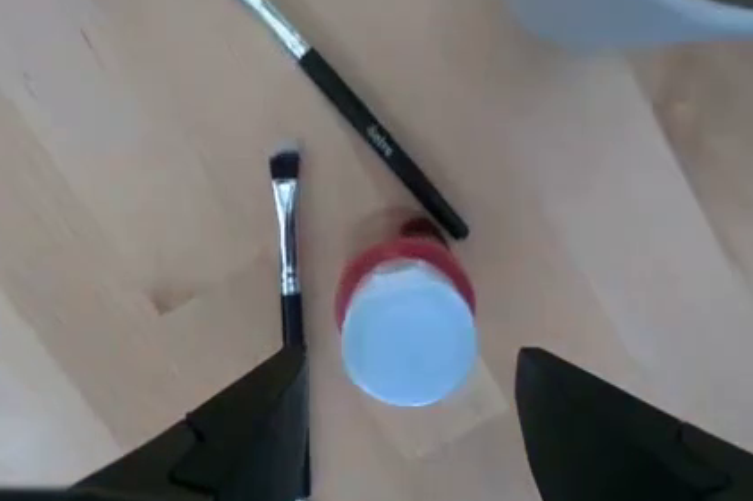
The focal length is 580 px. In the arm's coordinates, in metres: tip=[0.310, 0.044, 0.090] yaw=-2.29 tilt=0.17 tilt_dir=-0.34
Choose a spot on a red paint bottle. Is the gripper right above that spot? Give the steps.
Red paint bottle: pixel (406, 326)
Going straight down, the gripper lands at: (419, 362)
Gap right in the picture ≈ -0.003 m
Gap up in the picture ≈ 0.008 m
Picture right, in the arm's axes = (cos(yaw), sin(yaw)) = (cos(-2.29), sin(-2.29)) = (-0.659, -0.752)
Picture up, in the arm's axes = (-sin(yaw), cos(yaw)) = (0.752, -0.659)
Move = gap right × picture right + gap up × picture up = -0.003 × (-0.659, -0.752) + 0.008 × (0.752, -0.659) = (0.008, -0.003) m
Target = tip + move = (0.310, 0.044) + (0.008, -0.003) = (0.318, 0.041) m
Length of the move = √(0.008² + (-0.003)²) = 0.009 m
Lined up (within 0.02 m)? 0.009 < 0.02, so yes
